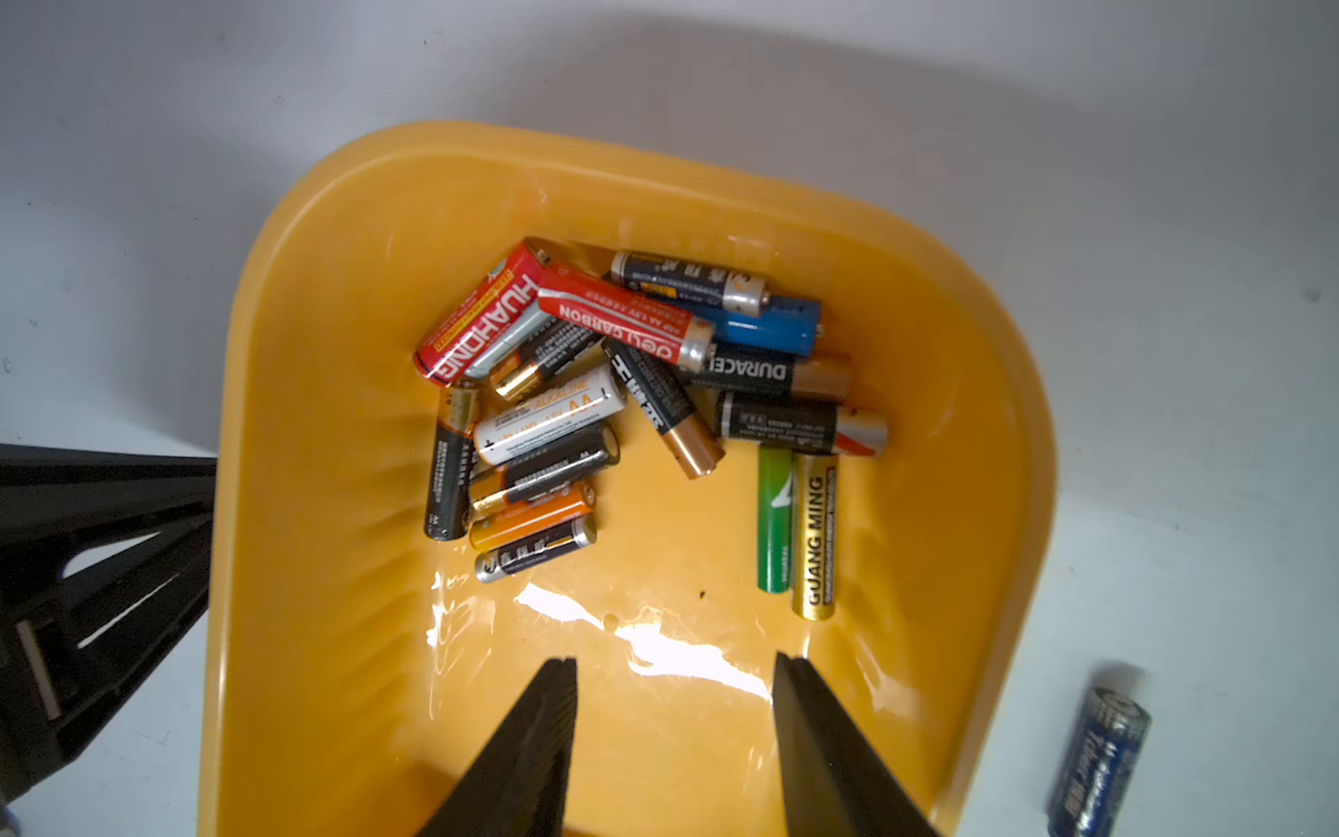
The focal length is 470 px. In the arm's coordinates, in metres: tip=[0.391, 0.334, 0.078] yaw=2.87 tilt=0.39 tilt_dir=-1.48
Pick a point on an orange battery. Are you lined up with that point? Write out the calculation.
Orange battery: at (560, 507)
Spot straight below the gripper: (696, 559)
Error right in the picture ≈ -0.044 m
Error up in the picture ≈ 0.017 m
Picture right, in the arm's axes = (cos(yaw), sin(yaw)) = (cos(2.87), sin(2.87)) = (-0.963, 0.268)
Picture up, in the arm's axes = (-sin(yaw), cos(yaw)) = (-0.268, -0.963)
Move = error right * picture right + error up * picture up = -0.044 * (-0.963, 0.268) + 0.017 * (-0.268, -0.963) = (0.038, -0.028) m
New position = tip + move = (0.391, 0.334) + (0.038, -0.028) = (0.429, 0.306) m
Length of the move = sqrt(0.038^2 + (-0.028)^2) = 0.047 m
Lined up (within 0.02 m)? 0.047 >= 0.02, so no
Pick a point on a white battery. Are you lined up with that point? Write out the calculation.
White battery: at (588, 399)
Spot straight below the gripper: (696, 559)
Error right in the picture ≈ -0.033 m
Error up in the picture ≈ 0.050 m
Picture right, in the arm's axes = (cos(yaw), sin(yaw)) = (cos(2.87), sin(2.87)) = (-0.963, 0.268)
Picture up, in the arm's axes = (-sin(yaw), cos(yaw)) = (-0.268, -0.963)
Move = error right * picture right + error up * picture up = -0.033 * (-0.963, 0.268) + 0.050 * (-0.268, -0.963) = (0.018, -0.057) m
New position = tip + move = (0.391, 0.334) + (0.018, -0.057) = (0.409, 0.277) m
Length of the move = sqrt(0.018^2 + (-0.057)^2) = 0.060 m
Lined up (within 0.02 m)? 0.060 >= 0.02, so no
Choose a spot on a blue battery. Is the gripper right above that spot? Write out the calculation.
Blue battery: at (788, 329)
Spot straight below the gripper: (696, 559)
Error right in the picture ≈ 0.025 m
Error up in the picture ≈ 0.068 m
Picture right, in the arm's axes = (cos(yaw), sin(yaw)) = (cos(2.87), sin(2.87)) = (-0.963, 0.268)
Picture up, in the arm's axes = (-sin(yaw), cos(yaw)) = (-0.268, -0.963)
Move = error right * picture right + error up * picture up = 0.025 * (-0.963, 0.268) + 0.068 * (-0.268, -0.963) = (-0.042, -0.059) m
New position = tip + move = (0.391, 0.334) + (-0.042, -0.059) = (0.349, 0.275) m
Length of the move = sqrt((-0.042)^2 + (-0.059)^2) = 0.072 m
Lined up (within 0.02 m)? 0.072 >= 0.02, so no
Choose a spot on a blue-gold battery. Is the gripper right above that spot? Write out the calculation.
Blue-gold battery: at (1104, 748)
Spot straight below the gripper: (696, 559)
Error right in the picture ≈ 0.121 m
Error up in the picture ≈ -0.044 m
Picture right, in the arm's axes = (cos(yaw), sin(yaw)) = (cos(2.87), sin(2.87)) = (-0.963, 0.268)
Picture up, in the arm's axes = (-sin(yaw), cos(yaw)) = (-0.268, -0.963)
Move = error right * picture right + error up * picture up = 0.121 * (-0.963, 0.268) + (-0.044) * (-0.268, -0.963) = (-0.105, 0.075) m
New position = tip + move = (0.391, 0.334) + (-0.105, 0.075) = (0.286, 0.409) m
Length of the move = sqrt((-0.105)^2 + 0.075^2) = 0.129 m
Lined up (within 0.02 m)? 0.129 >= 0.02, so no
